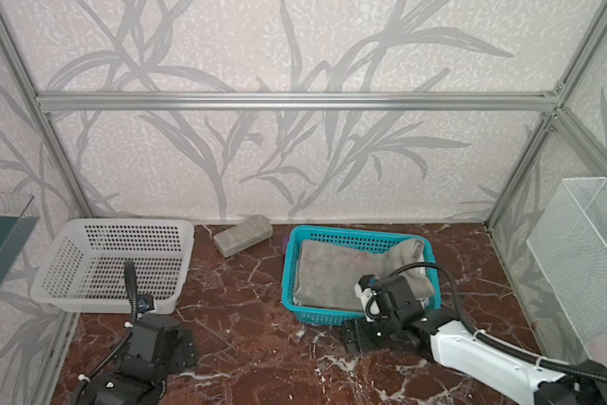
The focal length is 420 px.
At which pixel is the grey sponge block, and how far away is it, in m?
(256, 229), 1.195 m
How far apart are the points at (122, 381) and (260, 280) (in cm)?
59.3
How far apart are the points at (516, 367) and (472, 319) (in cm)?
55.8
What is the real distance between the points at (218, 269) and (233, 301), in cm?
11.4
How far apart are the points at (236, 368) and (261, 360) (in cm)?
6.0
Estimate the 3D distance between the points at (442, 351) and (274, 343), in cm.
45.8
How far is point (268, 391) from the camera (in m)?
0.920
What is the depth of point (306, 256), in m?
1.060
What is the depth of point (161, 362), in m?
0.620
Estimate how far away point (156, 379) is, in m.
0.621
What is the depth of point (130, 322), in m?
0.606
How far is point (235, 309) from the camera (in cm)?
106.0
